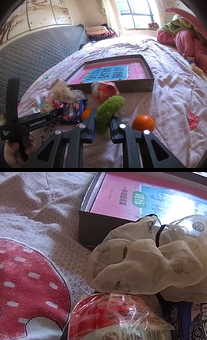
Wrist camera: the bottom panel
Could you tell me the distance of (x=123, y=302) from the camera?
0.092 meters

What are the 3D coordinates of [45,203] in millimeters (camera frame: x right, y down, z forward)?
(-72, -65, 234)

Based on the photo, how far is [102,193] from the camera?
0.260 m

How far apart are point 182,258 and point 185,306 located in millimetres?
44

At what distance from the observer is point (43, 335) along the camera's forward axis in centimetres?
11.8

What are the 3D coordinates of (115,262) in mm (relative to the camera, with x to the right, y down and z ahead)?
(7, 4, 121)

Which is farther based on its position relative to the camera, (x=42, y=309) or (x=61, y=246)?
(x=61, y=246)

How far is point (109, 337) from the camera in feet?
0.248

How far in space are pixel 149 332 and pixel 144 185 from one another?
0.275 m

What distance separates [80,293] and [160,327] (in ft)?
0.240

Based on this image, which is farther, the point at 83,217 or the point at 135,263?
the point at 83,217

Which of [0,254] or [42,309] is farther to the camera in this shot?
[0,254]

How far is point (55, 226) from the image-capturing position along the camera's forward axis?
7.92 inches

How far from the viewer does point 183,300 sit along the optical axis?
0.118m

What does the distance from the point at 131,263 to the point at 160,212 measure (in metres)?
0.161

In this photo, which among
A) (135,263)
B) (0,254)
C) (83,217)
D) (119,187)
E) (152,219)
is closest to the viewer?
(135,263)

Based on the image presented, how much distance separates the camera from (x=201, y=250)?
9.5 centimetres

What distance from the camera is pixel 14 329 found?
0.115 metres

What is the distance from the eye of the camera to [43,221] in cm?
21.3

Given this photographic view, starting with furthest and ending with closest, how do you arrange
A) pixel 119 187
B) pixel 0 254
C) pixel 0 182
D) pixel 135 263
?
pixel 119 187 → pixel 0 182 → pixel 0 254 → pixel 135 263

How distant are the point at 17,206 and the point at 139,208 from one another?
0.152 m

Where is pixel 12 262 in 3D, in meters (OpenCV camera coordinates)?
(-0.072, 0.004, 0.146)

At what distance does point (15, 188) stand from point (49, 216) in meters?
0.074
